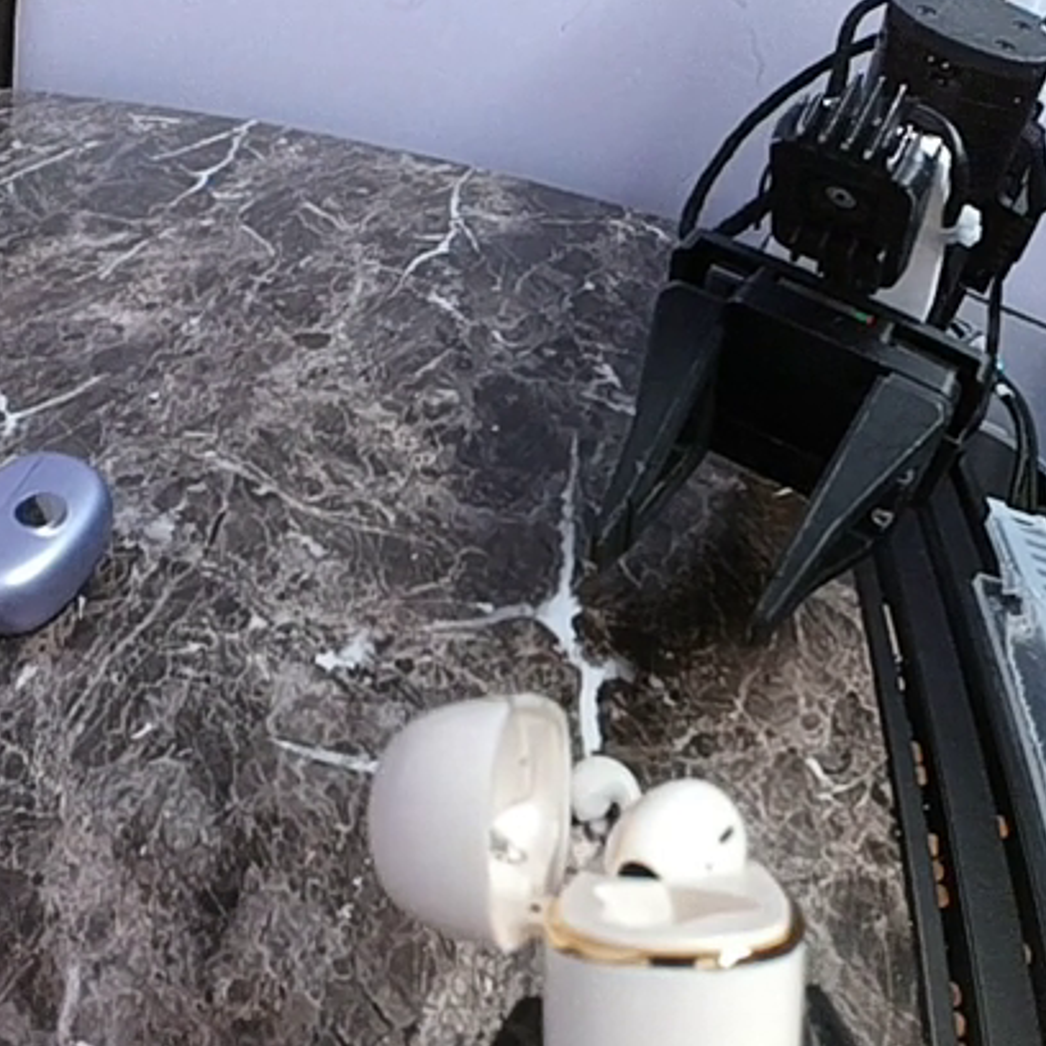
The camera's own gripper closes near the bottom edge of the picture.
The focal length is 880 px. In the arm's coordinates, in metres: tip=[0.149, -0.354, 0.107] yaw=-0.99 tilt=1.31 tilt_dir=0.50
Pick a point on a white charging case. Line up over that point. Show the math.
White charging case: pixel (667, 983)
Spot straight below the gripper: (672, 1029)
Offset right in the picture ≈ -0.012 m
Offset up in the picture ≈ -0.011 m, after correcting for the viewing angle (in raw pixels, the point is above the landing spot)
Picture right, in the arm's axes = (cos(yaw), sin(yaw)) = (cos(-0.99), sin(-0.99)) = (0.549, -0.836)
Picture up, in the arm's axes = (-sin(yaw), cos(yaw)) = (0.836, 0.549)
Move = offset right · picture right + offset up · picture up = -0.012 · (0.549, -0.836) + (-0.011) · (0.836, 0.549) = (-0.016, 0.004) m
New position = tip + move = (0.149, -0.354) + (-0.016, 0.004) = (0.133, -0.350) m
Distance to move = √((-0.016)² + 0.004²) = 0.016 m
Lined up already (within 0.02 m)? 0.016 < 0.02, so yes
